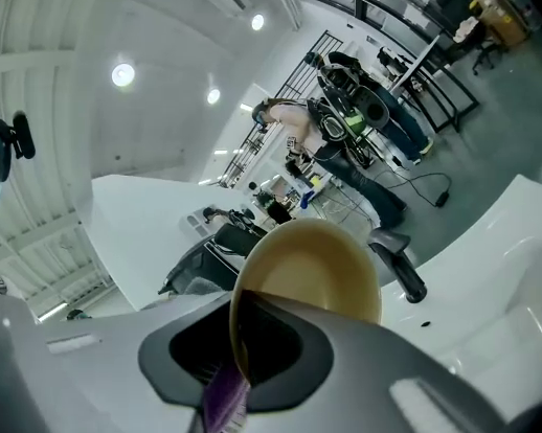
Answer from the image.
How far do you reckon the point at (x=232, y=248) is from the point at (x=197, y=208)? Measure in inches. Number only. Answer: 95.4
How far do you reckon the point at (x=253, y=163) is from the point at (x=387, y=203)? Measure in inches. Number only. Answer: 228.5
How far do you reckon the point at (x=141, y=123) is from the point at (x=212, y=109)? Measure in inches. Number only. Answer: 113.5
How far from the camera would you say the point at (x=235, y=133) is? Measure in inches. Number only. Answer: 250.0
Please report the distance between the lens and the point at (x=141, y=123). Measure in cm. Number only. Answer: 350.6
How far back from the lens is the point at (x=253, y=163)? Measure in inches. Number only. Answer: 248.9
